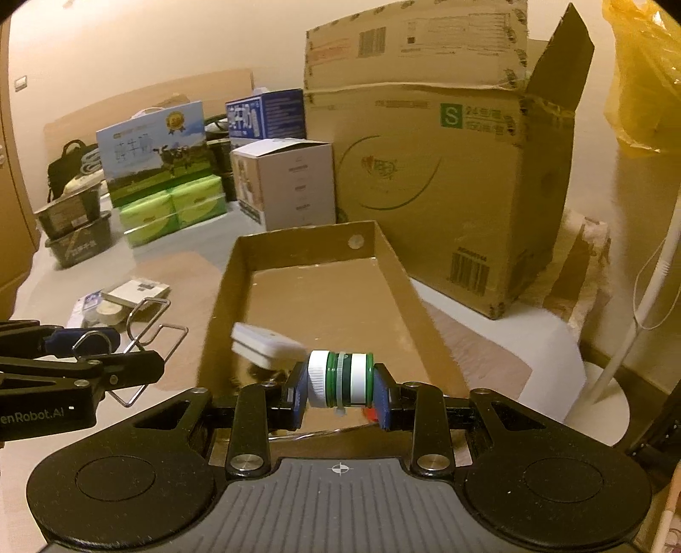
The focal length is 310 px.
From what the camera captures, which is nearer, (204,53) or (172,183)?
(172,183)

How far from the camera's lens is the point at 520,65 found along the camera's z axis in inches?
8.22

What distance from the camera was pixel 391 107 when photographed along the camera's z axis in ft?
1.157

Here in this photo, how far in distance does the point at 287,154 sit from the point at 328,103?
0.367ft

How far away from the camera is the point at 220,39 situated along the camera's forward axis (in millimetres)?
1387

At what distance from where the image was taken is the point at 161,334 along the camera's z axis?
1.262 ft

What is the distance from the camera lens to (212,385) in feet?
0.873

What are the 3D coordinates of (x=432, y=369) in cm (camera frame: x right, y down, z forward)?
(9.2, 7.4, 30.1)

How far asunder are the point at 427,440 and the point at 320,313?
1.130ft

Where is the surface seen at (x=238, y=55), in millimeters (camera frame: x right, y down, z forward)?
(-629, -1500, 1513)

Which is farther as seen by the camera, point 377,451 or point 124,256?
point 124,256

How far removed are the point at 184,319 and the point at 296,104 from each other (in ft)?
1.448

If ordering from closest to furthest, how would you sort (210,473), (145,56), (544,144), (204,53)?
(210,473) < (544,144) < (145,56) < (204,53)

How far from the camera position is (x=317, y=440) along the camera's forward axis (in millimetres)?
203

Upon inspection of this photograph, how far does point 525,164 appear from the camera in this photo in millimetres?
270

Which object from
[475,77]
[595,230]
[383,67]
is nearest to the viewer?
[475,77]

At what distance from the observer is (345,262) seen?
19.72 inches

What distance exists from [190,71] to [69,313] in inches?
67.04

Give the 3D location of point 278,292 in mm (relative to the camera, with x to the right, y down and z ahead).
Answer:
(-86, -3, 447)

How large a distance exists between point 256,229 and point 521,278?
423mm

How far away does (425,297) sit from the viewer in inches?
16.78

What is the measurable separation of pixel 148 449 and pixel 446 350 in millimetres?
244

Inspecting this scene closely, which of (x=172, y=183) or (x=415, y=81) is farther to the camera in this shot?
(x=172, y=183)
